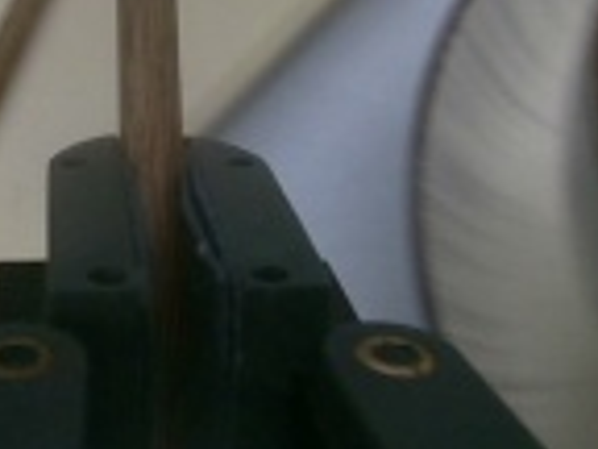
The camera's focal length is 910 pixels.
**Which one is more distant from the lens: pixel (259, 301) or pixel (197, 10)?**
Of pixel (259, 301) and pixel (197, 10), the more distant from the viewpoint is pixel (197, 10).

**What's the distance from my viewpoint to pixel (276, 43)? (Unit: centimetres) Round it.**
Pixel (276, 43) sits 19 cm from the camera.

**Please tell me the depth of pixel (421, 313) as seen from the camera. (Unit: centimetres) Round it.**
Looking through the camera, pixel (421, 313) is about 18 cm away.

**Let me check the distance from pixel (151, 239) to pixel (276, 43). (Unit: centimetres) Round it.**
The distance from pixel (151, 239) to pixel (276, 43) is 10 cm.

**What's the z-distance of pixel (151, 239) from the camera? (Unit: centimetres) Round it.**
Along the camera's viewing axis, pixel (151, 239) is 10 cm out.

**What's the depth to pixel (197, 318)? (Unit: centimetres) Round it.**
The distance from the camera to pixel (197, 318) is 9 cm.

